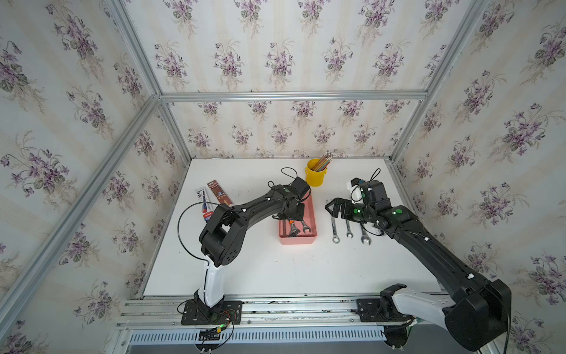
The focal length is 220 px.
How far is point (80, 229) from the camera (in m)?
0.612
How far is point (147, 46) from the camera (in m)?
0.819
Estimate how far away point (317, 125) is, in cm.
111.6
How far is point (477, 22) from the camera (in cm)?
74.6
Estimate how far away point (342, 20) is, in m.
0.787
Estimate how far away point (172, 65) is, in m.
0.876
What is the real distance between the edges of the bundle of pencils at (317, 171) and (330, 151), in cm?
11.3
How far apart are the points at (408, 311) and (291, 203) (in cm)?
44.4
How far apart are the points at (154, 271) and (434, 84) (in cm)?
138.7
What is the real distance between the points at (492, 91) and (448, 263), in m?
0.631
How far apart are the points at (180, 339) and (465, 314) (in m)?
0.788
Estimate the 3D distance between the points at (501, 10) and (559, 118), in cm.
39.5
